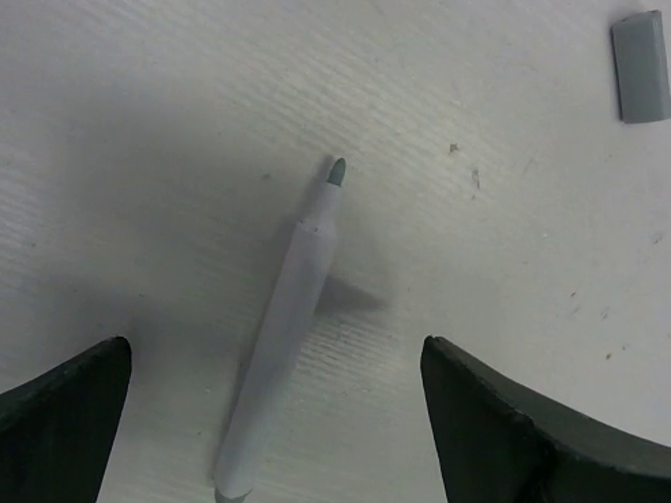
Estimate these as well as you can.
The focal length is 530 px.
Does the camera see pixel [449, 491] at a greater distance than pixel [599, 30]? no
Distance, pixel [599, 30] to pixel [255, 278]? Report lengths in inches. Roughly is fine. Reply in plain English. I'd say 5 inches.
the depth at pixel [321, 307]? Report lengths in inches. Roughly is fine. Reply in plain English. It's about 6 inches away.
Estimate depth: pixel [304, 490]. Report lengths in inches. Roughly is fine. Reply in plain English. The depth is 7 inches.
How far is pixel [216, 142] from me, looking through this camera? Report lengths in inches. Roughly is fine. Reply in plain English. Pixel [216, 142] sits about 5 inches away.
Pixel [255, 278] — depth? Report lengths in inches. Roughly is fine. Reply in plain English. Maybe 6 inches.
